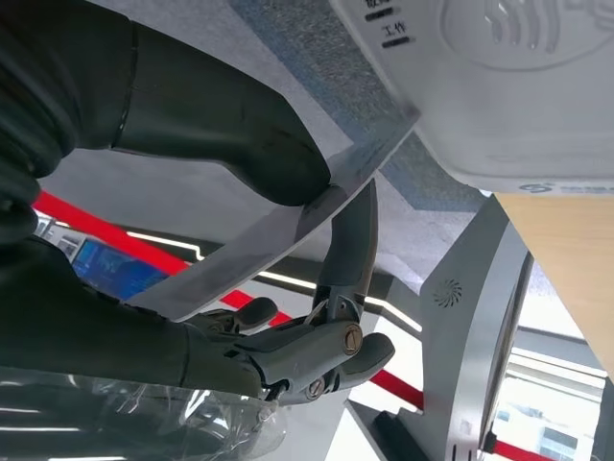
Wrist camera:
Please tell me the depth of the point at x=333, y=425 as seen from the camera. Report lengths in metres.
2.88 meters
Which sits in front relative to the camera, the point at x=454, y=292 or the point at x=386, y=293?
the point at x=454, y=292
Do you think the point at x=435, y=310 or the point at x=318, y=426 is closer to the camera?
the point at x=435, y=310
Calculate the distance from the point at x=333, y=425 to the point at x=318, y=426. Report lengths in metres.
0.12 meters
What's the range from the camera to the point at x=471, y=258 (metres)?
1.24 meters
the depth at the point at x=472, y=325 (metres)?
1.14 meters
I'd like to know the distance between the point at x=472, y=325 and the point at x=454, y=292. Report lengths in metres.
0.11 meters
